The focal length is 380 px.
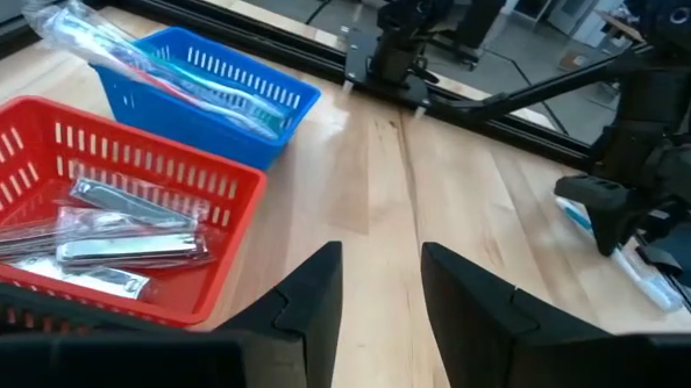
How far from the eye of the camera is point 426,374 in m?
0.244

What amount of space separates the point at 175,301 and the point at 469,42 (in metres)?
3.833

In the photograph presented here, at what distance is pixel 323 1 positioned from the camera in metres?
3.103

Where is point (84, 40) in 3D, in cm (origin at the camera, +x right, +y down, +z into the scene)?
(-17.4, -10.3, 25.1)

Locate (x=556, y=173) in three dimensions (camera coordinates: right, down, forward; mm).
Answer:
(311, -30, 548)

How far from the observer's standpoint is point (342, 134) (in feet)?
1.387

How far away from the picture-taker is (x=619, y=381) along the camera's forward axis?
37 millimetres

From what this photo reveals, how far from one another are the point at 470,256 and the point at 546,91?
30.1 centimetres

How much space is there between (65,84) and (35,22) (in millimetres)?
106

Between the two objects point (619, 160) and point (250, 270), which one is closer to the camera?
point (250, 270)

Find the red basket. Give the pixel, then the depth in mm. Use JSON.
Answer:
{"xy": [225, 193], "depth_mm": 251}

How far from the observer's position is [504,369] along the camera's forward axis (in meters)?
0.060

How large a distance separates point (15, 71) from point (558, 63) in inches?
187.59

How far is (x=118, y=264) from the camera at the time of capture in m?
0.215

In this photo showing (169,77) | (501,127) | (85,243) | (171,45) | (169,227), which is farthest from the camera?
(501,127)

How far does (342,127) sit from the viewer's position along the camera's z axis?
0.436 meters

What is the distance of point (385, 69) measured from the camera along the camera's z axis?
50.1 centimetres

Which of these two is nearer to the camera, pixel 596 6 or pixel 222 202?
pixel 222 202
